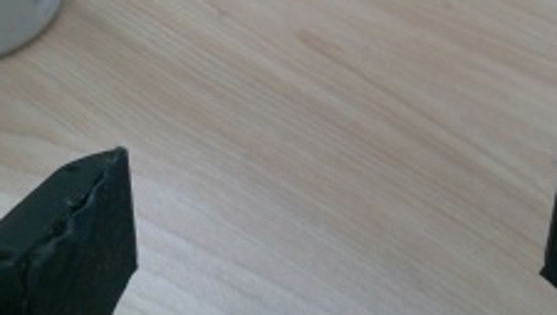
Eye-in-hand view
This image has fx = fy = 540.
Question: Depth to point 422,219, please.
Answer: 19.4 cm.

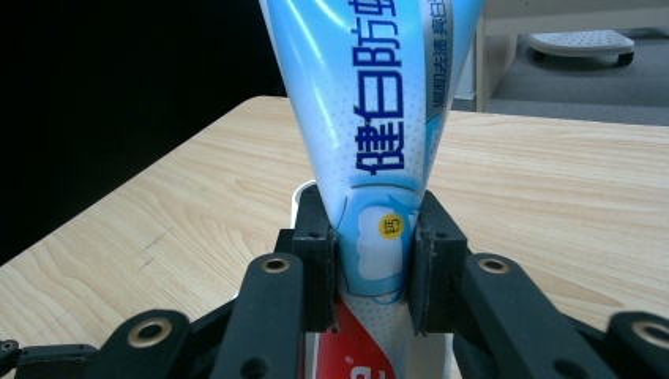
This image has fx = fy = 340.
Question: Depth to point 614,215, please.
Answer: 22.2 cm.

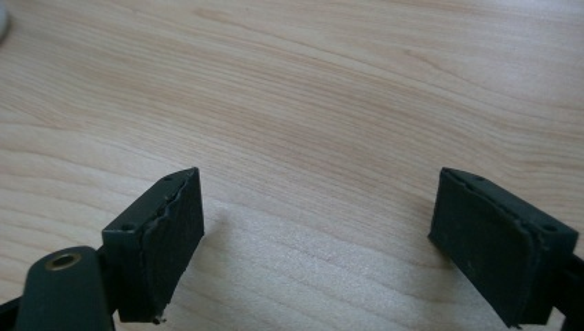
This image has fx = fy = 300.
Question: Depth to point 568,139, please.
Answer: 11.6 cm.

